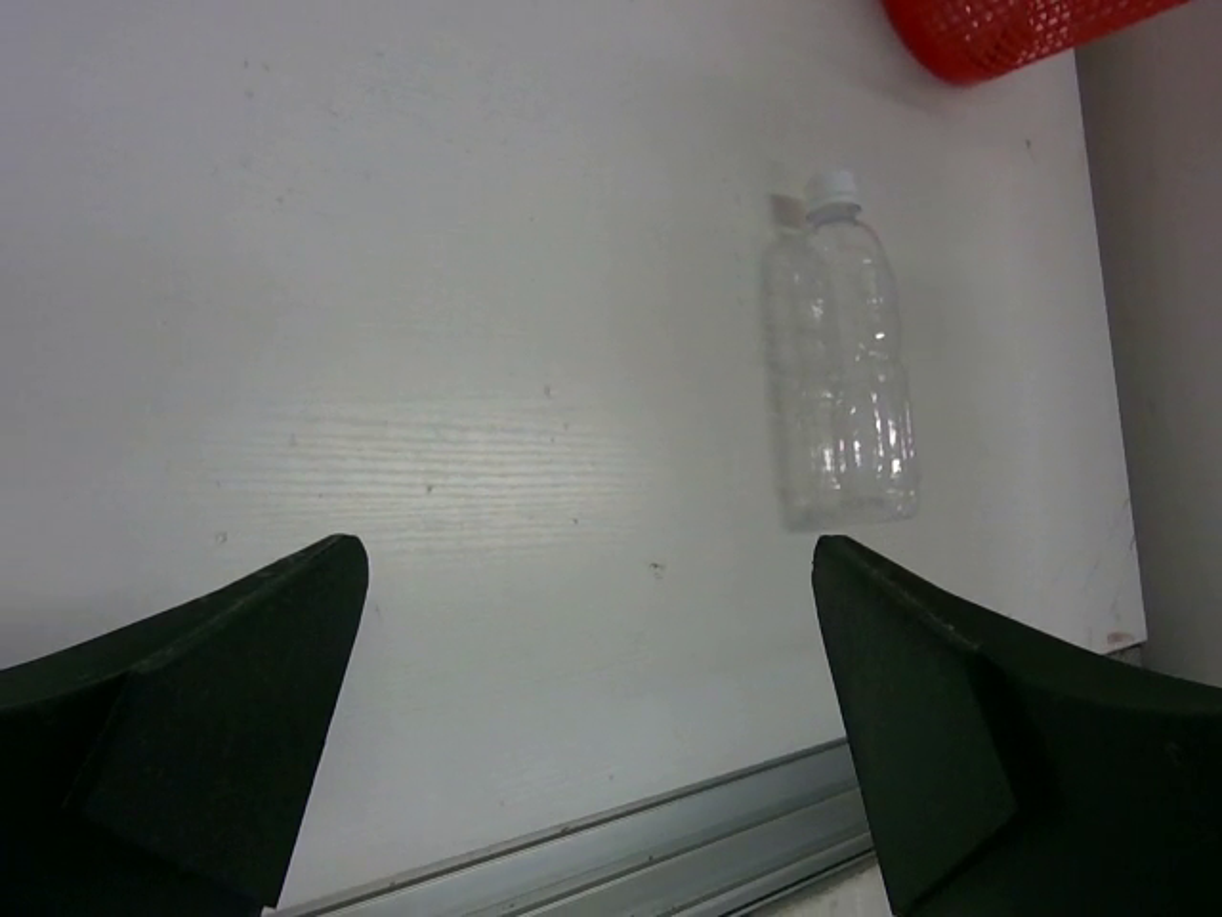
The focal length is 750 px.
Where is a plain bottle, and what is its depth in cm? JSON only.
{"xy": [846, 449], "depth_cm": 47.8}
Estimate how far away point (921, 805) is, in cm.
9.8
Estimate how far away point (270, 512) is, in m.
0.296
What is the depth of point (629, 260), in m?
0.402
